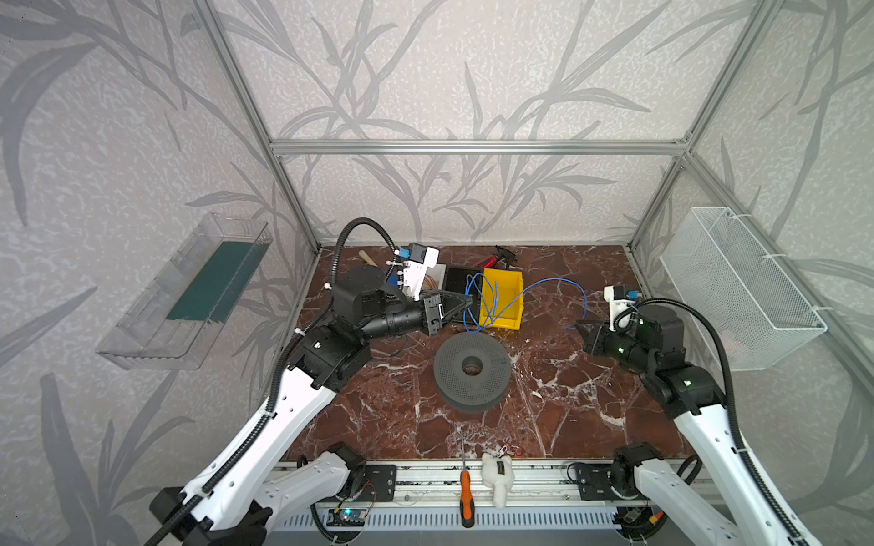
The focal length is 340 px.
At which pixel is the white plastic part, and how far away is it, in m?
(497, 472), 0.736 m
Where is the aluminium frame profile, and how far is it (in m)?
(279, 148), 0.957 m
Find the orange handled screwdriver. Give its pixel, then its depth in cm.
(467, 506), 69.8 cm
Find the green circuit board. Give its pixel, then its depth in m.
(340, 517), 0.721 m
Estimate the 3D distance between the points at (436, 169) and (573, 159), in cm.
42.3
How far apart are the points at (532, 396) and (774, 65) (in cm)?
93.0
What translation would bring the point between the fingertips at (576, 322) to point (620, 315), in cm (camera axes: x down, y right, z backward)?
-3.0, 4.1, 11.6
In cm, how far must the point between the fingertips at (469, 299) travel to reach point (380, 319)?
16.4
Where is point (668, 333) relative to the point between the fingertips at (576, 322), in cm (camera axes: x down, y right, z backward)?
-1.6, 6.6, 22.2
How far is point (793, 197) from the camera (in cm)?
68.9
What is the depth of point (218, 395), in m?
0.790
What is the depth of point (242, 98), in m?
0.836
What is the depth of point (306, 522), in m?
0.711
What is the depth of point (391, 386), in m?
0.900
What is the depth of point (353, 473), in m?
0.654
